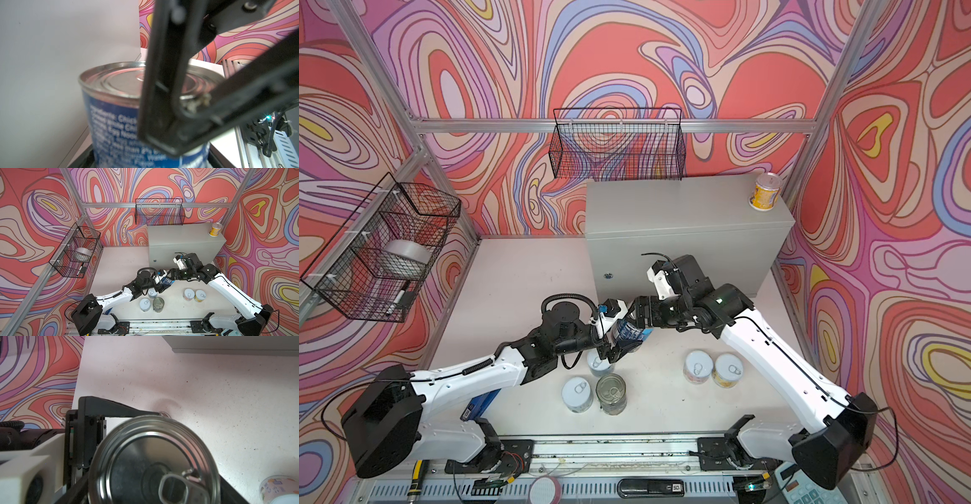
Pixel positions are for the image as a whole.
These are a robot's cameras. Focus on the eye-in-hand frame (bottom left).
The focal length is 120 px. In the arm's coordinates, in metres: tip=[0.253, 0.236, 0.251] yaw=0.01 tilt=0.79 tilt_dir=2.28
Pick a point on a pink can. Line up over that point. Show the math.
Pink can: at (288, 495)
Spot straight below the gripper: (149, 476)
Offset right in the picture ≈ 0.119 m
Offset up in the picture ≈ -0.060 m
Picture right, in the arm's axes = (cos(yaw), sin(yaw)) = (cos(0.01), sin(0.01)) = (1.000, 0.010)
Picture up, in the arm's axes = (-sin(yaw), cos(yaw)) = (-0.010, 1.000)
Move = offset right × picture right + offset up × picture up = 0.119 × (1.000, 0.010) + (-0.060) × (-0.010, 1.000) = (0.120, -0.059) m
Goal = tip + move = (0.253, 0.236) + (0.120, -0.059) = (0.373, 0.177) m
Length of the move = √(0.120² + (-0.059)²) = 0.134 m
Lined up before the move (within 0.02 m)? 0.134 ≥ 0.02, so no
